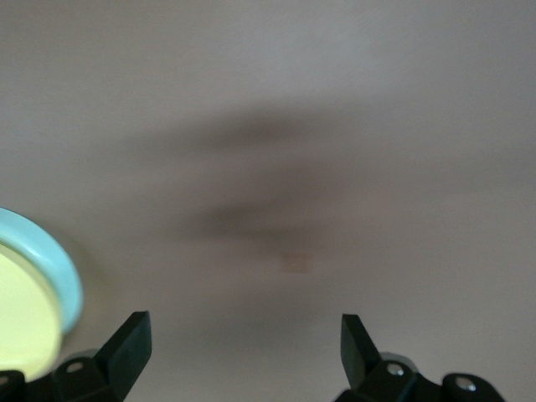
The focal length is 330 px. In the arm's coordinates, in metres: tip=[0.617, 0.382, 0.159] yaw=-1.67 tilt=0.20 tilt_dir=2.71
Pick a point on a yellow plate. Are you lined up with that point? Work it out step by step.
Yellow plate: at (30, 313)
Where the gripper would land: (268, 213)
Gap right in the image ≈ -0.247 m
Gap up in the image ≈ -0.103 m
Image right, in the arm's axes = (cos(yaw), sin(yaw)) = (cos(-1.67), sin(-1.67)) = (-0.099, -0.995)
Image up, in the arm's axes = (-sin(yaw), cos(yaw)) = (0.995, -0.099)
Move = gap right × image right + gap up × image up = -0.247 × (-0.099, -0.995) + (-0.103) × (0.995, -0.099) = (-0.078, 0.256) m
Target = tip + move = (0.617, 0.382) + (-0.078, 0.256) = (0.539, 0.638) m
Distance to move = √((-0.078)² + 0.256²) = 0.268 m
Lined up (within 0.02 m)? 0.268 ≥ 0.02, so no
